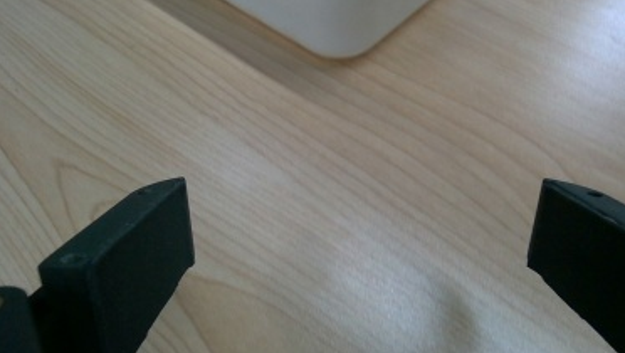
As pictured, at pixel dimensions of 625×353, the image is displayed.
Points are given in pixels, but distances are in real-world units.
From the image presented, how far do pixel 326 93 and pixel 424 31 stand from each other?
0.071 meters

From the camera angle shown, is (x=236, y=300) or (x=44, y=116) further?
(x=44, y=116)

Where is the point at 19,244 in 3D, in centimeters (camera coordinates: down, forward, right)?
(2.4, 13.3, -10.4)

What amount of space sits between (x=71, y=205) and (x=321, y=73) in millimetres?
120

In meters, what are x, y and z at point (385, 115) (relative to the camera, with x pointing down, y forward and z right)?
(-0.028, 0.163, 0.033)

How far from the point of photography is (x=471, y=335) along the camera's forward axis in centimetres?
11.3

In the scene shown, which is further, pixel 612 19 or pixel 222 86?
pixel 612 19

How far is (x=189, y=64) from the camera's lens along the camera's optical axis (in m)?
0.183

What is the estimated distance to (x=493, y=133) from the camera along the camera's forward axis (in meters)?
0.156

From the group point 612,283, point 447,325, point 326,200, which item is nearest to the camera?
point 612,283

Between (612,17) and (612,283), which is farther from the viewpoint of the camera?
(612,17)

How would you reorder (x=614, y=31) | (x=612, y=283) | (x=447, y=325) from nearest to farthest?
1. (x=612, y=283)
2. (x=447, y=325)
3. (x=614, y=31)

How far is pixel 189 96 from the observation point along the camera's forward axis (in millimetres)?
171

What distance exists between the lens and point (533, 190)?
140 millimetres

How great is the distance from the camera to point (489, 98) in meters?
0.167

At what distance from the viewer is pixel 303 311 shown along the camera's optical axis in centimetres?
11.8

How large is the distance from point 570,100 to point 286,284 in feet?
0.507

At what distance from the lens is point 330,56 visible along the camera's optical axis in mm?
171

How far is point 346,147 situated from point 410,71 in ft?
0.188

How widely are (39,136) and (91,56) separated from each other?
52 millimetres

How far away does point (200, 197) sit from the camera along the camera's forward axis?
142 mm

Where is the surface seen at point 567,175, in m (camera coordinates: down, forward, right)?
(0.000, 0.143, 0.103)

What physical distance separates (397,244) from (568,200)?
61 millimetres
